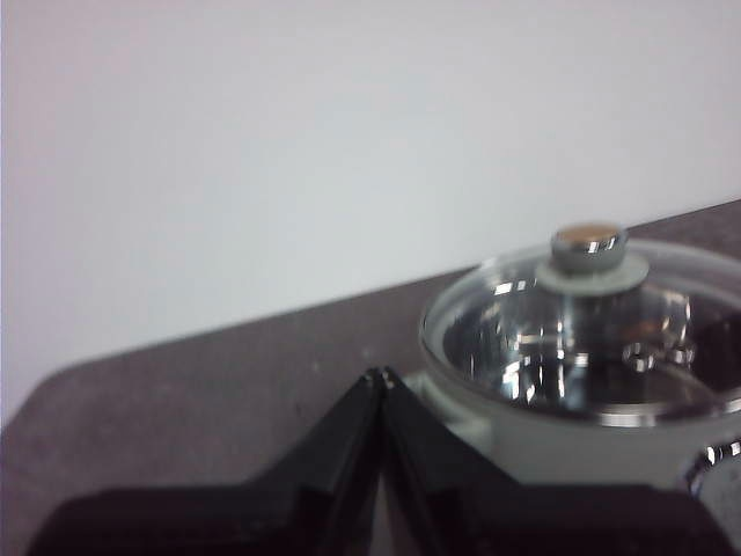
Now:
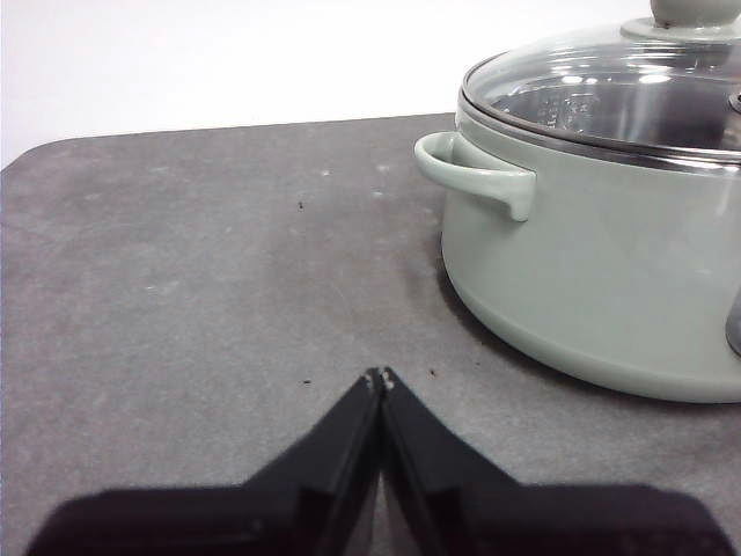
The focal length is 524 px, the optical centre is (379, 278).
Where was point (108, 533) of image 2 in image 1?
on the gripper
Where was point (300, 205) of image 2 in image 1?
[296, 407]
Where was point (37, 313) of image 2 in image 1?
out of view
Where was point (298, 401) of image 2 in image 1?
out of view
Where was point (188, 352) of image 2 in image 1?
out of view
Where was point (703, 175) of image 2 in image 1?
[614, 424]
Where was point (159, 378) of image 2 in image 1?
out of view
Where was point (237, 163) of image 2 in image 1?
[235, 369]
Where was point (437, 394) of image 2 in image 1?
out of view
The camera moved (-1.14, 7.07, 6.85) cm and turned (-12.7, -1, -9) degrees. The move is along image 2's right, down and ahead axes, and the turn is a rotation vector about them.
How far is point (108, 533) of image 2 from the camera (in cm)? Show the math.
Match in image 1: it moves with the camera, so can't triangulate
Depth by eye ≈ 5.2 cm
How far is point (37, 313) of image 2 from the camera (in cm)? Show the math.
Match in image 1: out of view, so can't triangulate
Depth by eye ≈ 37.1 cm
